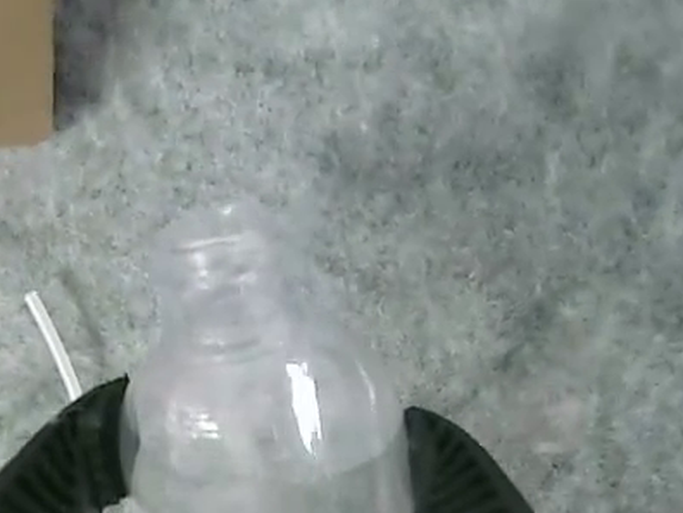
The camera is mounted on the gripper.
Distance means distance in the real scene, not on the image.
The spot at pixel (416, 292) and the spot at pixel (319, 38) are 6.2cm apart.
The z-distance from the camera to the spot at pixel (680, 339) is 19.6cm.
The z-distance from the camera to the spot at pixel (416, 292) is 18.8cm.
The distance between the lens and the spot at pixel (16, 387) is 18.2cm.
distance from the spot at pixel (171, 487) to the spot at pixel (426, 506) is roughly 4.3cm
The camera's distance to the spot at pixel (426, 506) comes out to 10.5cm.
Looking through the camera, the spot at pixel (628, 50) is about 18.1cm away.
